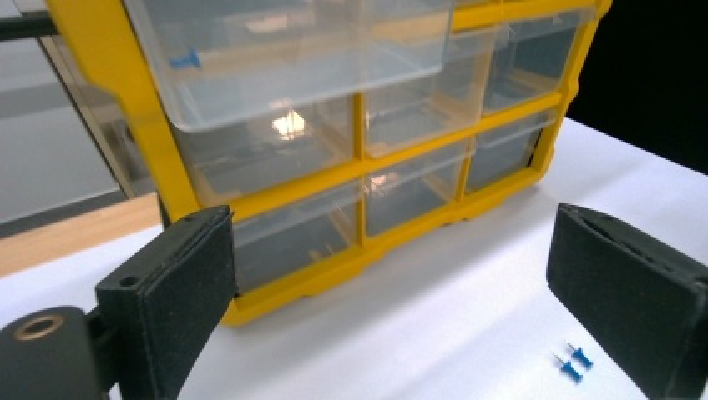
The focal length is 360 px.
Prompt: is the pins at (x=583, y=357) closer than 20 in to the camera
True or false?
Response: true

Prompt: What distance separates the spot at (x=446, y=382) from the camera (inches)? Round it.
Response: 10

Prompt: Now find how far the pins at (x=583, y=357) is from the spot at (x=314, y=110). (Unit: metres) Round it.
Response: 0.27

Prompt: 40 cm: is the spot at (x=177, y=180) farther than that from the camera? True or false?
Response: false

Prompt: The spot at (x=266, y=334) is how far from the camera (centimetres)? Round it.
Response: 29

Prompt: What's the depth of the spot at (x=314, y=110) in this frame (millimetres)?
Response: 234

